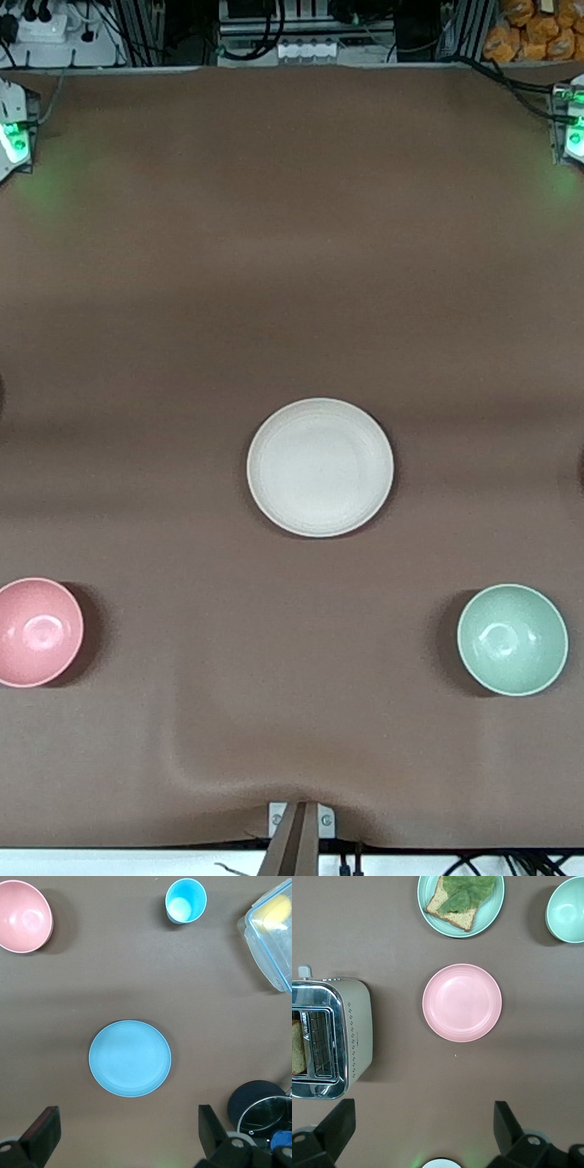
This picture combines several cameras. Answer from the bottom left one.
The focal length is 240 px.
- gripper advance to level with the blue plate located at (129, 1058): 424 mm
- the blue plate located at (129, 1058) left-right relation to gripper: Left
